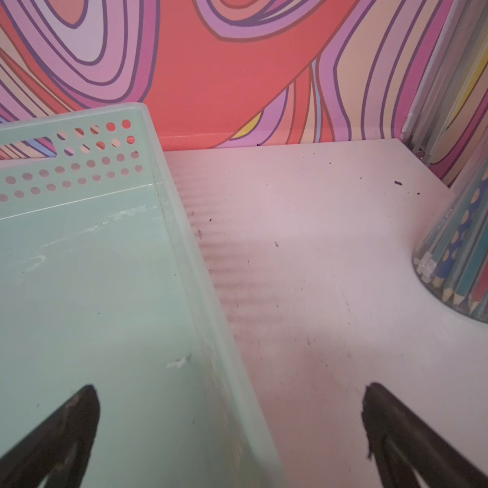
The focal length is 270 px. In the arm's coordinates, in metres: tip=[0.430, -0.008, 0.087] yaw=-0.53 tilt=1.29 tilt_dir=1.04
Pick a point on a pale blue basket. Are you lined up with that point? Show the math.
Pale blue basket: pixel (33, 285)
Where the gripper would land if lowered straight down: (235, 453)
Error right in the picture ≈ -0.164 m
Error up in the picture ≈ 0.106 m
Picture right, in the arm's axes = (cos(yaw), sin(yaw)) = (cos(-0.53), sin(-0.53)) = (0.863, -0.506)
Picture up, in the arm's axes = (-sin(yaw), cos(yaw)) = (0.506, 0.863)
Move = error right * picture right + error up * picture up = -0.164 * (0.863, -0.506) + 0.106 * (0.506, 0.863) = (-0.088, 0.174) m
Goal = tip + move = (0.430, -0.008) + (-0.088, 0.174) = (0.342, 0.166) m
Length of the move = sqrt((-0.088)^2 + 0.174^2) = 0.195 m
Lined up (within 0.02 m)? 0.195 >= 0.02, so no
